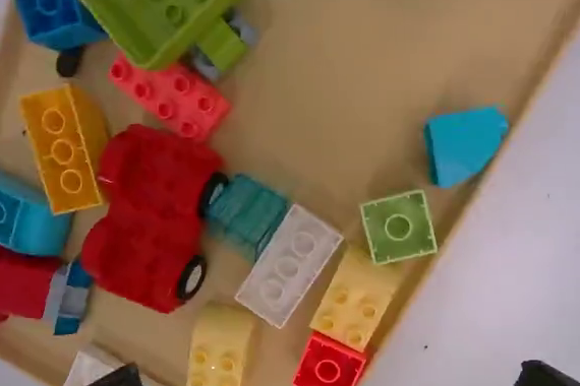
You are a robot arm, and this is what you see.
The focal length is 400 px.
[request] For an arm entering from the left edge of the camera's view, which of the red block at 332,368 or the yellow block at 64,122 is first in line?
[reply] the yellow block
[request] Using pixel coordinates with the origin at the top-left corner, does the yellow block at 64,122 have a smaller x value than the red block at 332,368?
[reply] yes
